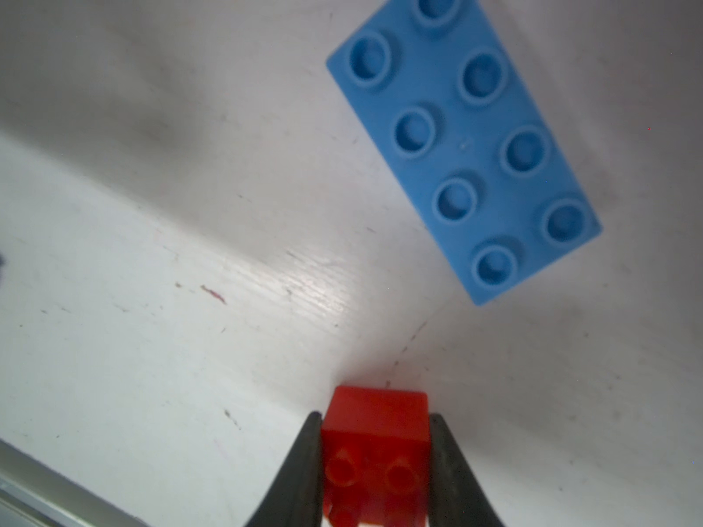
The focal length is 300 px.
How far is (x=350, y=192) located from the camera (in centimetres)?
8.9

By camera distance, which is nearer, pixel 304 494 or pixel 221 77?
pixel 304 494

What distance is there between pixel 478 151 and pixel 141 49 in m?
0.10

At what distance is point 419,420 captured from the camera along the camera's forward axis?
88 millimetres

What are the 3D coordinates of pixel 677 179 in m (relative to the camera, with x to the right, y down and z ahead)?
(0.087, -0.021, 0.072)

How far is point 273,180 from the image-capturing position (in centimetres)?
9.3

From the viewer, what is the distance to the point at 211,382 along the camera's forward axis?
0.379ft

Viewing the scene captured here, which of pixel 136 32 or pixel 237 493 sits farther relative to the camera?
pixel 237 493

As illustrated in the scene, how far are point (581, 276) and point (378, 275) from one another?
0.06 metres

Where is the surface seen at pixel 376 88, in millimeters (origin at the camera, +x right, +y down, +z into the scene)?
(6, -37, 67)

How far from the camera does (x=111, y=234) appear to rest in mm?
108

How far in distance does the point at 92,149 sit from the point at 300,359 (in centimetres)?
9.4

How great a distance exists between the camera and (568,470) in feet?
0.32

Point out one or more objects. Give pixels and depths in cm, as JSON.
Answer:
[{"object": "light blue brick", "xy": [465, 146], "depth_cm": 6.5}, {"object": "red brick", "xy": [376, 456], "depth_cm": 8.2}, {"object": "white bench", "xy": [132, 364], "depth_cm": 12.0}]

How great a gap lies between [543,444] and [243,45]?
5.89 inches

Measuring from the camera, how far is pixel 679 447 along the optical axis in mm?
88

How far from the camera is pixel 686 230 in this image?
74 mm
